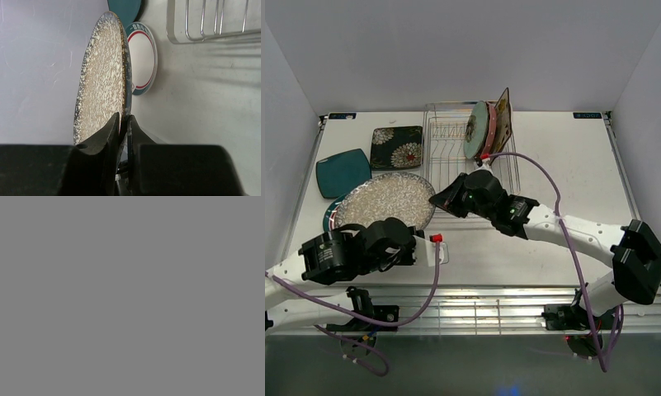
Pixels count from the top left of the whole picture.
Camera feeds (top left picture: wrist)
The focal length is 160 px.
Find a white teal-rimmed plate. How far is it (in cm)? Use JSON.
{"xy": [142, 57], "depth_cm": 43.8}
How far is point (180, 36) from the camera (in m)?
0.328
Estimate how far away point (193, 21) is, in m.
0.298
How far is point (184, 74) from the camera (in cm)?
32.7
